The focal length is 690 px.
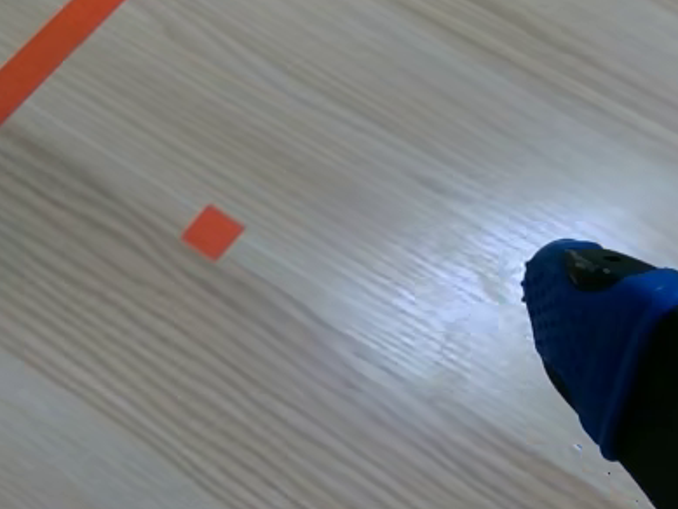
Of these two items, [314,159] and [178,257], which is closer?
[178,257]

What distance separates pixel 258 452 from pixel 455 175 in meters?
0.155

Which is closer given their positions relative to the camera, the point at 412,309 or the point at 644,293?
the point at 644,293

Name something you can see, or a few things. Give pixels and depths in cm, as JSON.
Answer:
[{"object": "small orange-red square", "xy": [211, 232], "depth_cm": 29.6}]

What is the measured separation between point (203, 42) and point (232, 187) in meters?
0.079

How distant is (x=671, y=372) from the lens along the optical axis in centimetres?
8.4

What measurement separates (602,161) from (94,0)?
0.860 ft

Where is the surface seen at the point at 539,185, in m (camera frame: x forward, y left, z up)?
(0.331, -0.096, 0.033)

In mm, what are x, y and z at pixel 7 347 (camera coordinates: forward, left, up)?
(265, 131, -37)

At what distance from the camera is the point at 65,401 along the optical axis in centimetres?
26.2

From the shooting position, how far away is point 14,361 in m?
0.264

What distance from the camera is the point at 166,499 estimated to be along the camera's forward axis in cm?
25.6

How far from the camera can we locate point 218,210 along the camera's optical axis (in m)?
0.300

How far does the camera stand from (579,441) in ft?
0.952

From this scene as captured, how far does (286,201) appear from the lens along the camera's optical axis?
1.007 ft

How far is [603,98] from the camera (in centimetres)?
35.5

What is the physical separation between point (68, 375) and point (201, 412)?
0.054m

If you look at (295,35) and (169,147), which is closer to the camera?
(169,147)
